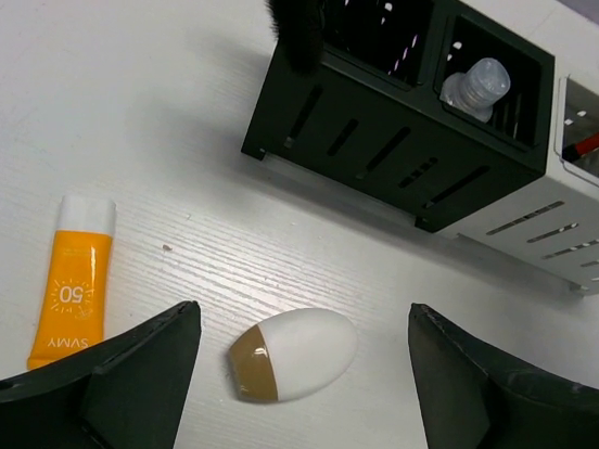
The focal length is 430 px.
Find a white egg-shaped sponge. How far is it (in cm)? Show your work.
Location: (295, 353)
Edge pixels: (279, 313), (307, 395)
Apparent span = √((307 - 279)² + (395 - 313)²) = 87 px
Physical span ≈ 6.2 cm
Distance from the camera = focal length · physical span / apparent span = 430 · 6.2 / 87 = 30.6 cm
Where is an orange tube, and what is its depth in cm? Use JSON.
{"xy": [74, 280], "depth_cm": 27.5}
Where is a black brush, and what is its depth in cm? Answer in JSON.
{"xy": [293, 22], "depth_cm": 20.4}
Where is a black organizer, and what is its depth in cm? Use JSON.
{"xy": [391, 130], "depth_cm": 27.6}
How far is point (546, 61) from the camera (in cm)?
30.6
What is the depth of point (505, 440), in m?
0.072
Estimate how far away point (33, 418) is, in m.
0.064
